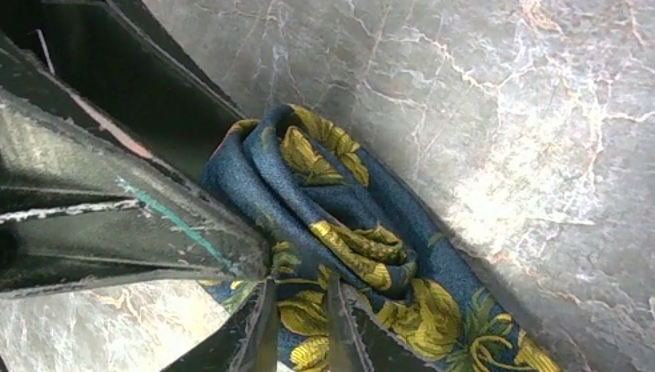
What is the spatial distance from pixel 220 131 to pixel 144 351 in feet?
0.37

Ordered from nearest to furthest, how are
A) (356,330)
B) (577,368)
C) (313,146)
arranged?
(356,330), (577,368), (313,146)

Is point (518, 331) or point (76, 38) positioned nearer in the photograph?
point (518, 331)

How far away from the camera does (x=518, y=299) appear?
0.14m

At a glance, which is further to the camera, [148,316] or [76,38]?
[148,316]

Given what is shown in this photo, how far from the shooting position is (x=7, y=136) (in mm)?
133

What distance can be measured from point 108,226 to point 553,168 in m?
0.11

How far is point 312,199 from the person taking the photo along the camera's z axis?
148 mm

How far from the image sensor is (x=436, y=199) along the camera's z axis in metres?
0.16

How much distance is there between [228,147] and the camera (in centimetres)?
15.3

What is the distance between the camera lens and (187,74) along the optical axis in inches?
6.46

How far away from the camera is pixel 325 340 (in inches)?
5.74

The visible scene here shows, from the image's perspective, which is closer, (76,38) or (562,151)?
(562,151)

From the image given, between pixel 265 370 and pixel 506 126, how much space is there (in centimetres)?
8.4

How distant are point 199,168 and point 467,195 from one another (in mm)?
80

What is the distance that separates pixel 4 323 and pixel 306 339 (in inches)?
9.42

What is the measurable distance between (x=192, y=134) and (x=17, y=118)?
5.2 centimetres

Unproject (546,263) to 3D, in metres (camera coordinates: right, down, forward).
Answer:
(0.052, 0.019, 0.138)

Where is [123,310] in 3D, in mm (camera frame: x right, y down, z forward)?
(-88, 53, 240)

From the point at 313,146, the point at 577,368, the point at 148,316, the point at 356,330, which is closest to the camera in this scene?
the point at 356,330

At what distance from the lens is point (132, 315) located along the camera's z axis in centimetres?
23.6

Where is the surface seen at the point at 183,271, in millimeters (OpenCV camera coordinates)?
(-38, 23, 149)

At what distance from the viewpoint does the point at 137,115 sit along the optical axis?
6.73 inches
